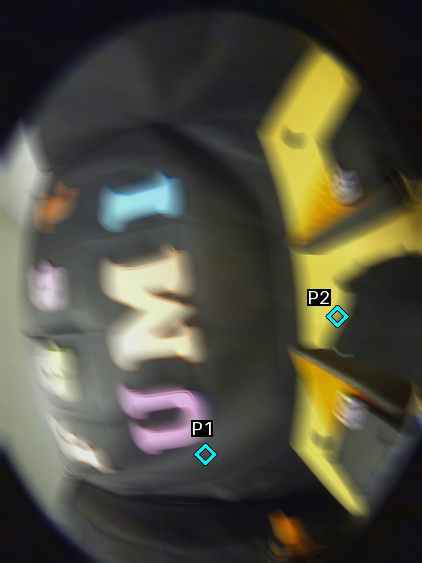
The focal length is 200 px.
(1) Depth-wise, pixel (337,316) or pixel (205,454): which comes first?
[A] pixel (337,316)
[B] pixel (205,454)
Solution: [A]
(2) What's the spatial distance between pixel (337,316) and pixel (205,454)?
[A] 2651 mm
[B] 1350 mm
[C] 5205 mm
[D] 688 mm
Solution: [D]
